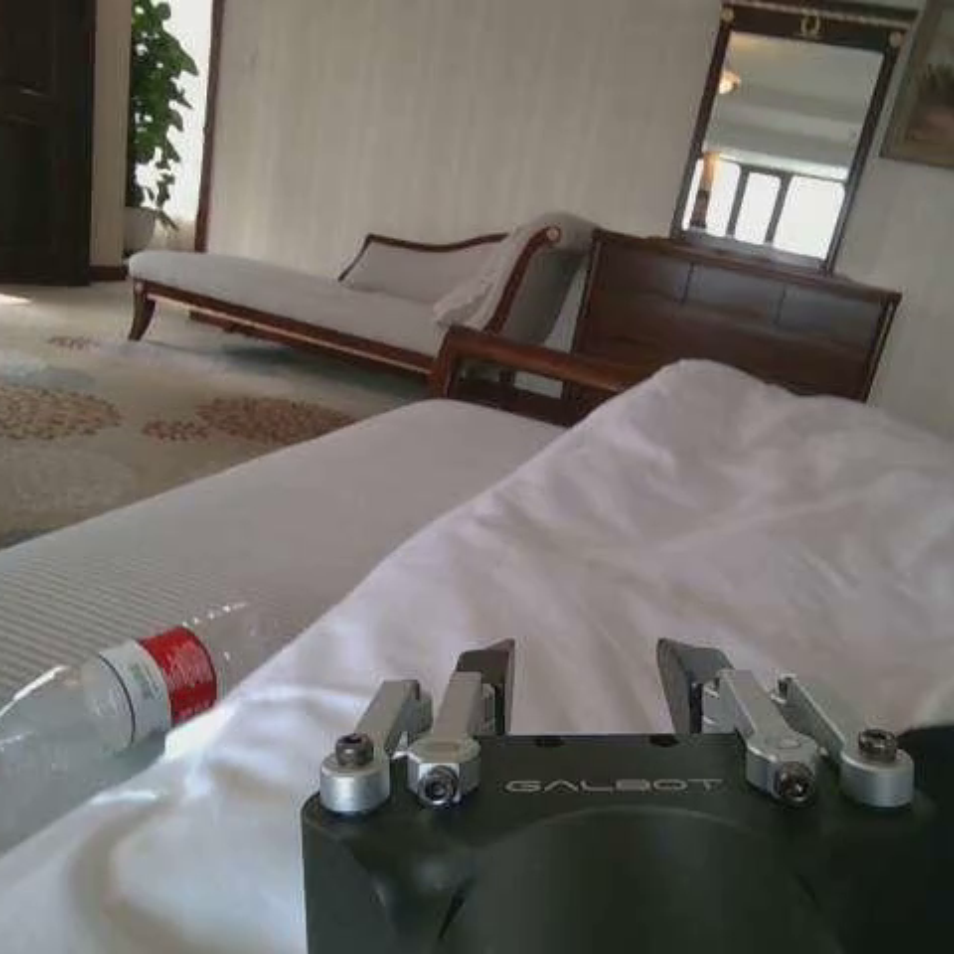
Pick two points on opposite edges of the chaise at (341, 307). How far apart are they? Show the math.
True span ≈ 184.4 cm
Endpoints: (133, 327), (566, 287)
Span in pixels = sqrt((566 - 133)^2 + (327 - 287)^2) = 435 px
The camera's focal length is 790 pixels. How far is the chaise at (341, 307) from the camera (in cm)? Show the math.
Depth = focal length * true span / span in pixels = 790 * 184.4 / 435 = 334.9 cm
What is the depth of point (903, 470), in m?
0.978
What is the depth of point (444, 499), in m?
1.069
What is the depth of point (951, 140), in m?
2.971
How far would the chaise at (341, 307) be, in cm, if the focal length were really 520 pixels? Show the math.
Depth = focal length * true span / span in pixels = 520 * 184.4 / 435 = 220.4 cm
